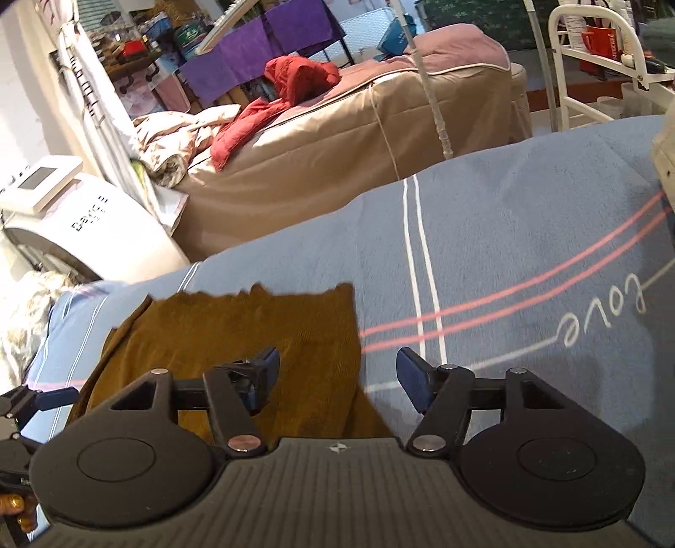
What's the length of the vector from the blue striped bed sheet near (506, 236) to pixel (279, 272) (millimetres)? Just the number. 203
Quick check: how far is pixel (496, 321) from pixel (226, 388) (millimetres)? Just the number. 155
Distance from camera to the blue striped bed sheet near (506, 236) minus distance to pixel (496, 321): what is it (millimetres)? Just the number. 34
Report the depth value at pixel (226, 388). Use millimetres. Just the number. 79
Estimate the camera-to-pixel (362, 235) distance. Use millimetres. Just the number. 279
